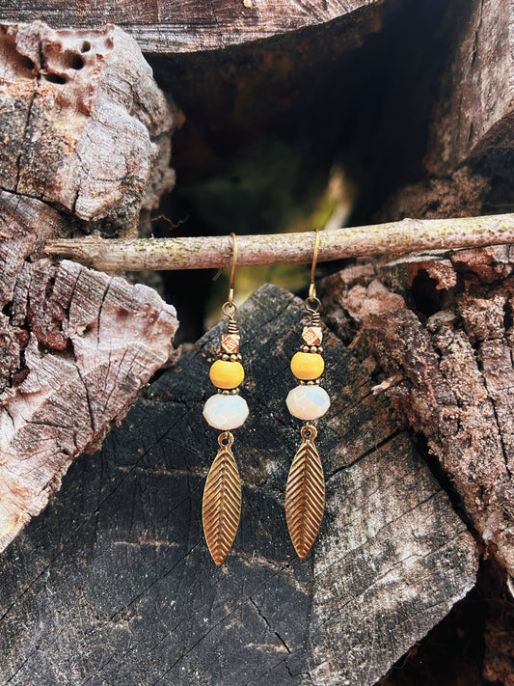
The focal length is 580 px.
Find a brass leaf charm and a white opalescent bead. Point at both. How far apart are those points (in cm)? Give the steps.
Brass leaf charm: pixel (222, 501), depth ≈ 12.3 cm
White opalescent bead: pixel (226, 411), depth ≈ 12.2 cm
Offset in the image plane ≈ 1.9 cm
Depth offset = 12.3 − 12.2 = 0.1 cm
Distance = √(offset in the image plane² + depth offset²) = √(1.9² + 0.1²) = 1.9 cm
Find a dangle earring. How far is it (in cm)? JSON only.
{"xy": [225, 422], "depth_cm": 12.2}
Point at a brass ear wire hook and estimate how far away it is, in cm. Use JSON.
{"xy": [312, 286], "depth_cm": 13.1}
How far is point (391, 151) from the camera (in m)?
0.162
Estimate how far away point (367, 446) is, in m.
0.129
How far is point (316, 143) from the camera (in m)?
0.166
